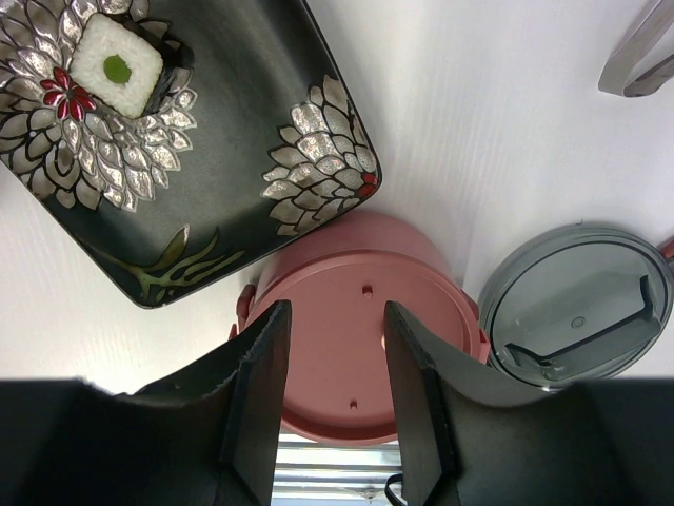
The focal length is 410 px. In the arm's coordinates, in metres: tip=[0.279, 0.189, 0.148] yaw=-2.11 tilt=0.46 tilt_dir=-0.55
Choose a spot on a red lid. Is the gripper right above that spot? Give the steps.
Red lid: at (338, 390)
Going straight down, the gripper lands at: (337, 214)
Error right in the image ~ 0.000 m
Error up in the image ~ -0.111 m
Image right, in the arm's axes = (cos(yaw), sin(yaw)) = (cos(-2.11), sin(-2.11)) = (-0.513, -0.858)
Image up, in the arm's axes = (-sin(yaw), cos(yaw)) = (0.858, -0.513)
Move = error right * image right + error up * image up = 0.000 * (-0.513, -0.858) + (-0.111) * (0.858, -0.513) = (-0.095, 0.057) m
Goal = tip + move = (0.279, 0.189) + (-0.095, 0.057) = (0.184, 0.246) m
Distance to move = sqrt((-0.095)**2 + 0.057**2) = 0.111 m
Lined up (within 0.02 m)? 0.111 >= 0.02, so no
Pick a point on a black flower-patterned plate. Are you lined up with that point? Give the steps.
Black flower-patterned plate: at (251, 152)
Going straight down, the gripper lands at: (337, 214)
Error right in the image ~ -0.053 m
Error up in the image ~ 0.036 m
Image right, in the arm's axes = (cos(yaw), sin(yaw)) = (cos(-2.11), sin(-2.11)) = (-0.513, -0.858)
Image up, in the arm's axes = (-sin(yaw), cos(yaw)) = (0.858, -0.513)
Move = error right * image right + error up * image up = -0.053 * (-0.513, -0.858) + 0.036 * (0.858, -0.513) = (0.058, 0.027) m
Goal = tip + move = (0.279, 0.189) + (0.058, 0.027) = (0.337, 0.216) m
Distance to move = sqrt(0.058**2 + 0.027**2) = 0.064 m
Lined up (within 0.02 m)? 0.064 >= 0.02, so no
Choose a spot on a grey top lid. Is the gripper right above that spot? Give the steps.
Grey top lid: at (576, 305)
Going straight down, the gripper lands at: (337, 214)
Error right in the image ~ 0.177 m
Error up in the image ~ -0.078 m
Image right, in the arm's axes = (cos(yaw), sin(yaw)) = (cos(-2.11), sin(-2.11)) = (-0.513, -0.858)
Image up, in the arm's axes = (-sin(yaw), cos(yaw)) = (0.858, -0.513)
Move = error right * image right + error up * image up = 0.177 * (-0.513, -0.858) + (-0.078) * (0.858, -0.513) = (-0.158, -0.112) m
Goal = tip + move = (0.279, 0.189) + (-0.158, -0.112) = (0.121, 0.077) m
Distance to move = sqrt((-0.158)**2 + (-0.112)**2) = 0.194 m
Lined up (within 0.02 m)? 0.194 >= 0.02, so no
